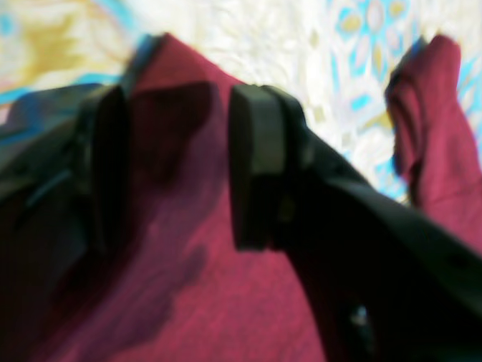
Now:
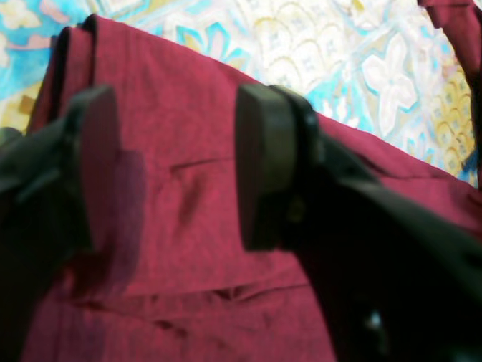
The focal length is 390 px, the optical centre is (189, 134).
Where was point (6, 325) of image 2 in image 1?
on the gripper
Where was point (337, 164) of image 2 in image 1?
on the gripper
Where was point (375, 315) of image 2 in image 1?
on the gripper
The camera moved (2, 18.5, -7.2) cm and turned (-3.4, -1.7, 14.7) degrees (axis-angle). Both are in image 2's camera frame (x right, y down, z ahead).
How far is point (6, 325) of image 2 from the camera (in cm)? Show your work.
Match in image 1: it moves with the camera, so can't triangulate
Estimated depth ≈ 7.6 cm
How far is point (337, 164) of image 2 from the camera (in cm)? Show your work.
Match in image 1: it moves with the camera, so can't triangulate
Estimated depth ≈ 8.3 cm
